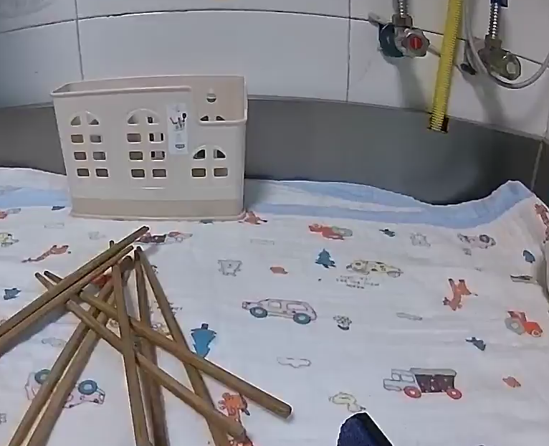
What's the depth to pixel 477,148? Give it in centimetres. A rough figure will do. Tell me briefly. Pixel 477,148 is at a depth of 56 centimeters.
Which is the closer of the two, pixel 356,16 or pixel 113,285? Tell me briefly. Of pixel 356,16 and pixel 113,285, the shallower in depth is pixel 113,285.
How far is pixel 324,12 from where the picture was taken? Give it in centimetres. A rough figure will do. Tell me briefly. From the viewpoint of this photo, pixel 324,12 is 50 centimeters away.
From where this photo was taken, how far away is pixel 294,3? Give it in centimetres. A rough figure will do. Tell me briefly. The distance from the camera to pixel 294,3 is 49 centimeters.
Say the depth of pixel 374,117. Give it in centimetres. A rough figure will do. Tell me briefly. The estimated depth of pixel 374,117 from the camera is 54 centimeters.
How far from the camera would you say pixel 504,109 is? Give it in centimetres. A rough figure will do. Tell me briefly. The depth of pixel 504,109 is 56 centimeters.
